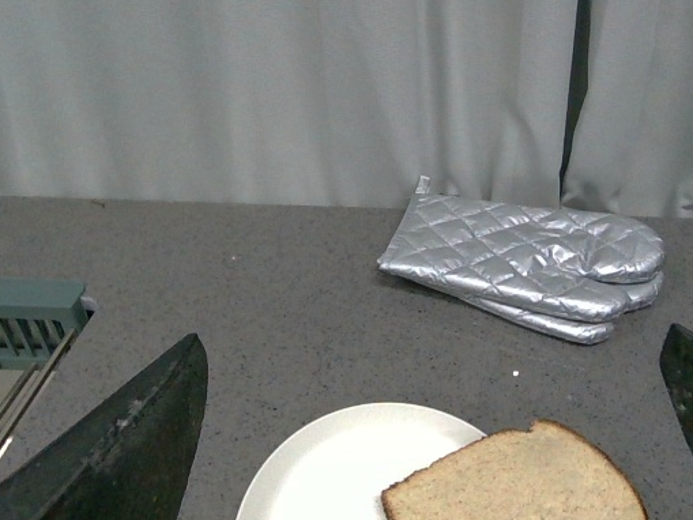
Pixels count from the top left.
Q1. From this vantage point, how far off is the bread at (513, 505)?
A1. approximately 31.9 cm

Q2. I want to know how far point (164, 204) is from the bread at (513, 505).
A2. approximately 50.9 cm

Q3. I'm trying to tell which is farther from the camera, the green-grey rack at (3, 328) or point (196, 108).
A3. point (196, 108)

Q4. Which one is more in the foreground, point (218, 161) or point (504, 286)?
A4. point (504, 286)

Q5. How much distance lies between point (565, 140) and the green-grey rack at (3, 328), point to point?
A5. approximately 59.3 cm

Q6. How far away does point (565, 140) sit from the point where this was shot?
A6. approximately 58.7 cm

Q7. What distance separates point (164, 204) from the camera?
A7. approximately 65.7 cm

